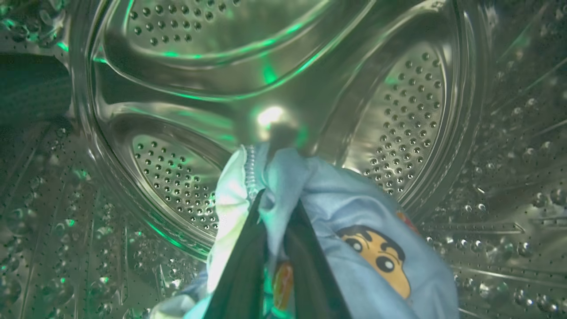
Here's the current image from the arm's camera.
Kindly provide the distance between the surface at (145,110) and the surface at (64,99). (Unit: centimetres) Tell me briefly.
As the crow flies, the surface at (145,110) to the surface at (64,99) is 7.1 cm.
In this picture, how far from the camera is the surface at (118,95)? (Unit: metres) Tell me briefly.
The surface at (118,95) lies at roughly 0.219 m from the camera.
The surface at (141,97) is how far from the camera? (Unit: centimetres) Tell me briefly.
The surface at (141,97) lies at roughly 22.5 cm from the camera.
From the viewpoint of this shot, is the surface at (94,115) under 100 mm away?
No
